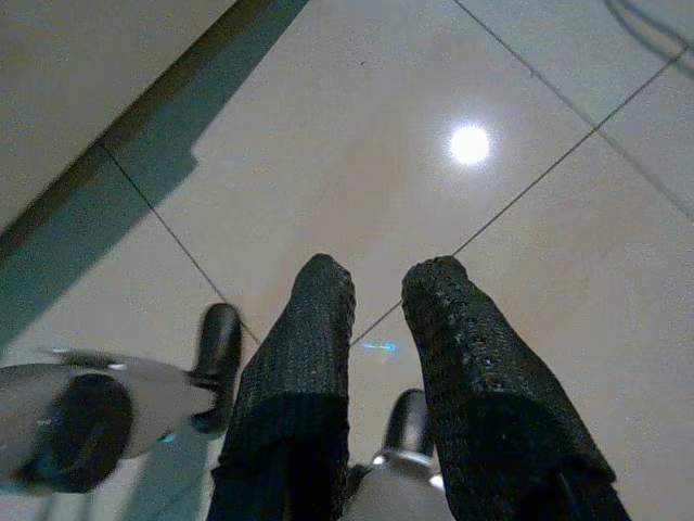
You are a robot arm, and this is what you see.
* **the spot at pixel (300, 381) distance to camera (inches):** 2.4
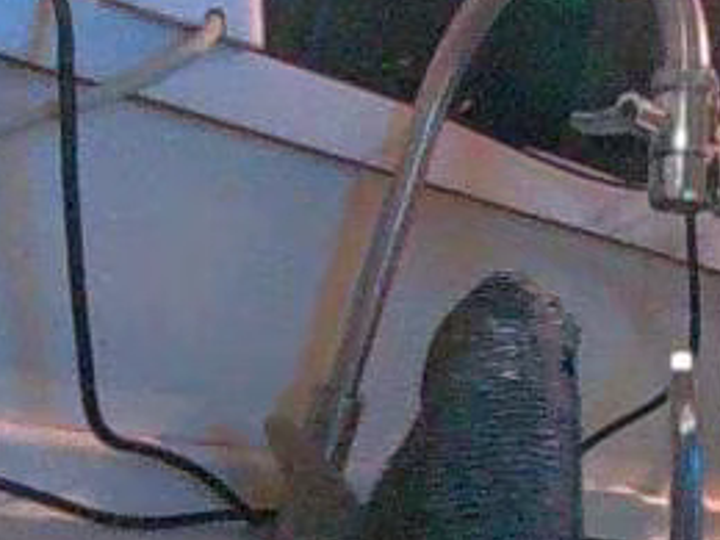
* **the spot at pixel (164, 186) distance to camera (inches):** 21.2
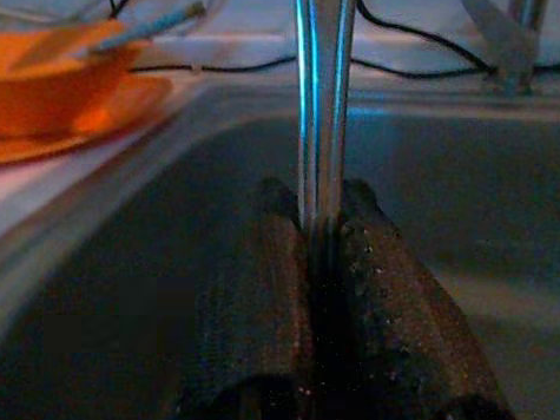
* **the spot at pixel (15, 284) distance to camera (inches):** 7.5
